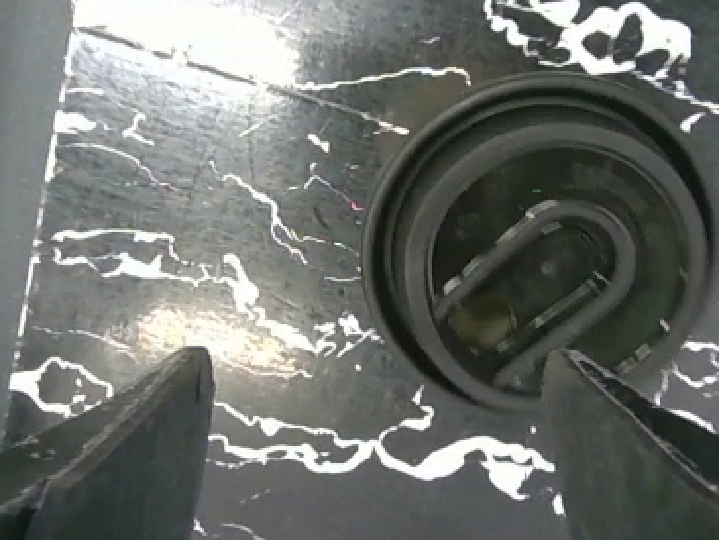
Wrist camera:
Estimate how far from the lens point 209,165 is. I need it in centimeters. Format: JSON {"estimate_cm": 27.6}
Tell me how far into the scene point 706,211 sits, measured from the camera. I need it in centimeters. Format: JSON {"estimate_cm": 18.2}
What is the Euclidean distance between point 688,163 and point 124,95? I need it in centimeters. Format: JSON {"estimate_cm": 18.7}
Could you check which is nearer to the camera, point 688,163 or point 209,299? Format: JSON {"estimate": "point 688,163"}
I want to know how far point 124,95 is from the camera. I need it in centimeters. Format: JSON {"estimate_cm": 27.0}
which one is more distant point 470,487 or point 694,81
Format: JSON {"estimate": "point 470,487"}
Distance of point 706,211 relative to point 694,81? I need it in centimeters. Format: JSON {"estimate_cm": 10.1}
